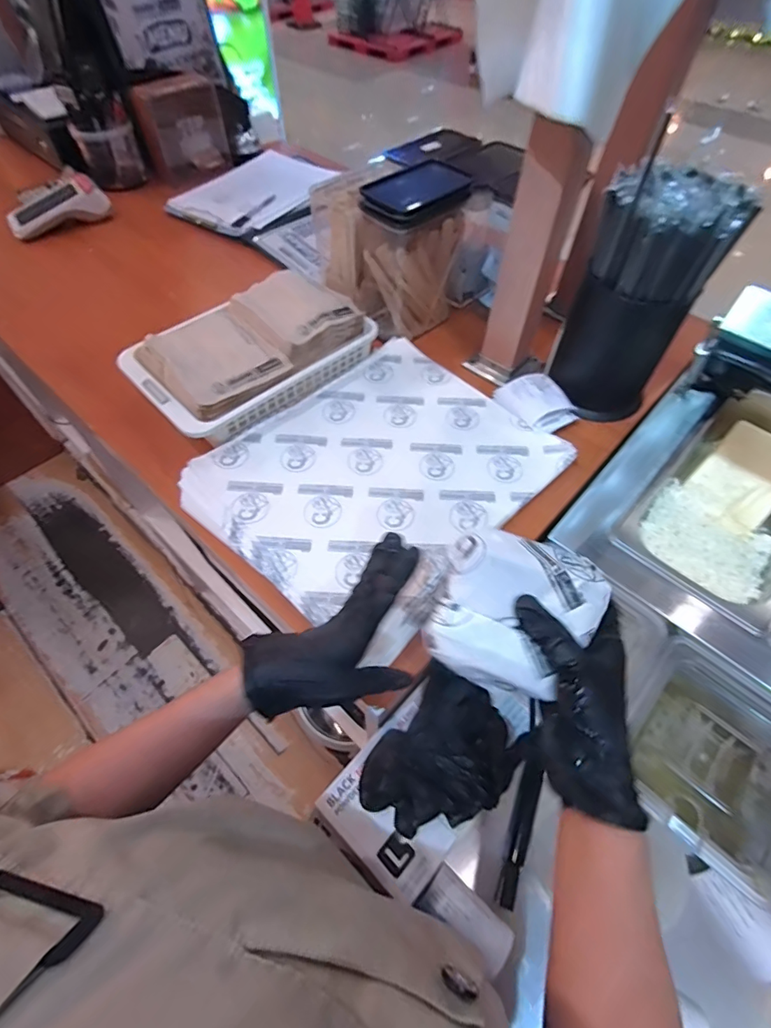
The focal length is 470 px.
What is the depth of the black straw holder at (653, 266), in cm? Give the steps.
Edge pixels: (726, 177), (578, 418)
Physical size ≈ 32.3 cm
Apparent size = √((726 - 578)² + (418 - 177)²) = 283 px
Distance = focal length × physical size / apparent size = 470 × 32.3 / 283 = 53.6 cm
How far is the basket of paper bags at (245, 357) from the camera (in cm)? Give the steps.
Edge pixels: (156, 407), (348, 298)
Physical size ≈ 29.1 cm
Apparent size = √((348 - 156)² + (407 - 298)²) = 221 px
Distance = focal length × physical size / apparent size = 470 × 29.1 / 221 = 61.9 cm
